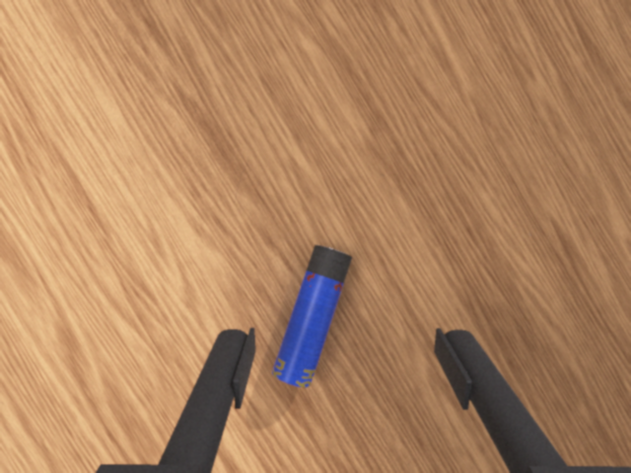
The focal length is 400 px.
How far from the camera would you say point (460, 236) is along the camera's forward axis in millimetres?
234

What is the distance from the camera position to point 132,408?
0.204m

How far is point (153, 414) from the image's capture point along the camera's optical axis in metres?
0.205

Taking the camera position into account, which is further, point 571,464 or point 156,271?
point 571,464

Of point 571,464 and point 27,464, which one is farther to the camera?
point 571,464

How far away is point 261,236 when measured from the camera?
0.217m

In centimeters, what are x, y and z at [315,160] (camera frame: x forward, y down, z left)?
(22.4, -4.3, 0.0)

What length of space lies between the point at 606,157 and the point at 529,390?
153 millimetres

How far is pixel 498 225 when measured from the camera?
0.238 metres

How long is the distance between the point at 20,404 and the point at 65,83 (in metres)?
0.163

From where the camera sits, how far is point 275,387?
215mm

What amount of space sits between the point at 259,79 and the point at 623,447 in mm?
308

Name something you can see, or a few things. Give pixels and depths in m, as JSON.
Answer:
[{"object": "battery", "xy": [312, 316], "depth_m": 0.198}]

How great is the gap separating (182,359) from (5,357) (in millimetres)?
84

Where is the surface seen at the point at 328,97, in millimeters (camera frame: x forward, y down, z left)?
(226, -79, -8)

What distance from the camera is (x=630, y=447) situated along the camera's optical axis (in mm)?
244

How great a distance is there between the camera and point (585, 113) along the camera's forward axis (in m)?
0.251

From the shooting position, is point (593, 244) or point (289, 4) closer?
point (289, 4)
